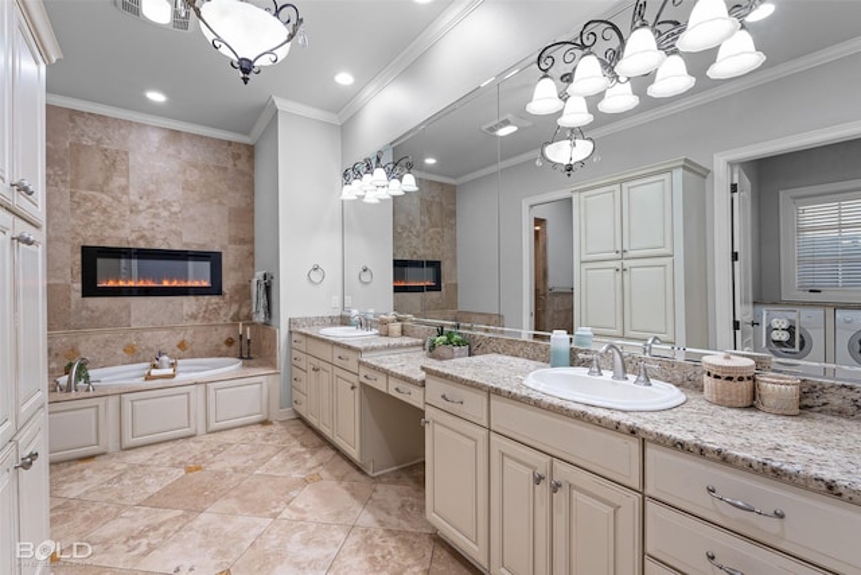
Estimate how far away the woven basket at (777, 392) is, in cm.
117.0
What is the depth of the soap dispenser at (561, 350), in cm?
183.2
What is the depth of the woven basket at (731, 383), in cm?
125.0
